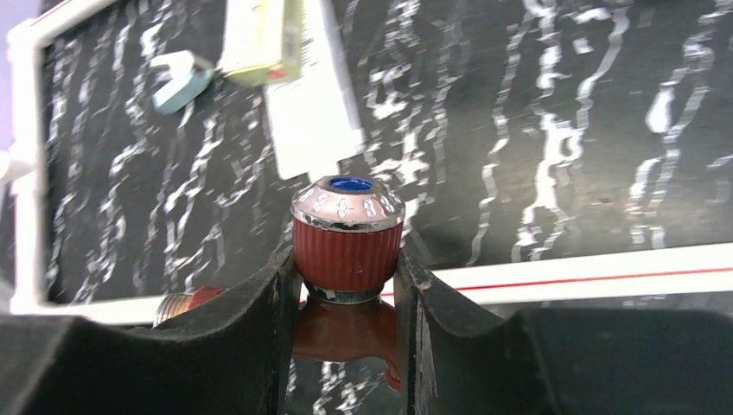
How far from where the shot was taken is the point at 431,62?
0.287 meters

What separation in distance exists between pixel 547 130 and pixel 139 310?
40.4cm

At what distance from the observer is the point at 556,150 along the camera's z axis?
248 millimetres

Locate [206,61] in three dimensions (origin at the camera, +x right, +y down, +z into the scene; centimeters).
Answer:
(-16.5, -15.3, 38.2)

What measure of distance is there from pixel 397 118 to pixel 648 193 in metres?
0.175

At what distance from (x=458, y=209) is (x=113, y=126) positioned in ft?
1.383

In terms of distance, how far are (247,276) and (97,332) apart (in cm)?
32.2

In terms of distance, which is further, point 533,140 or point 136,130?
point 136,130

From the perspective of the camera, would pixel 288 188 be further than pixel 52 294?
No

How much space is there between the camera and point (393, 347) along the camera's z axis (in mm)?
134

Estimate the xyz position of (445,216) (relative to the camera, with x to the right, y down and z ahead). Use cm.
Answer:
(5.7, 0.4, 27.6)

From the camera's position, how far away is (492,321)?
7.6 centimetres

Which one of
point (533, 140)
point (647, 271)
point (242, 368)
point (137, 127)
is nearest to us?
point (242, 368)

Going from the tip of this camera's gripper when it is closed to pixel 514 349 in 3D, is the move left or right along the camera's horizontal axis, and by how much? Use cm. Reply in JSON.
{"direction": "right", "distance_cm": 2.5}

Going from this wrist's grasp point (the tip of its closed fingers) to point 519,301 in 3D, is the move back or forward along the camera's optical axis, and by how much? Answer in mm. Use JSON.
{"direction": "forward", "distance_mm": 92}

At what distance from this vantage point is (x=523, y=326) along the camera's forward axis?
1.59 inches

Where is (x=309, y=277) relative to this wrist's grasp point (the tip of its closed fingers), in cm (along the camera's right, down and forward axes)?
(-1.1, 0.4, -2.8)

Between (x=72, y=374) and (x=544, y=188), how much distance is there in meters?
0.260

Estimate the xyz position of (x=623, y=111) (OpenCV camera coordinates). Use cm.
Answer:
(16.1, -6.3, 23.3)

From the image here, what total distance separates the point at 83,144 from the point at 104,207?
95mm

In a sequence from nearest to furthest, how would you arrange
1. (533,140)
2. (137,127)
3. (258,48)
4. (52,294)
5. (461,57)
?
(533,140), (461,57), (258,48), (137,127), (52,294)

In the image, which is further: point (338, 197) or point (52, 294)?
point (52, 294)

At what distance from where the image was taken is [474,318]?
7.7 cm

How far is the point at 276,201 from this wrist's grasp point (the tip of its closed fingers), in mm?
206

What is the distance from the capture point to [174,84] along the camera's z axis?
1.221 ft

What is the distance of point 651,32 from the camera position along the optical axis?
229 millimetres

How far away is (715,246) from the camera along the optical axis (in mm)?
201
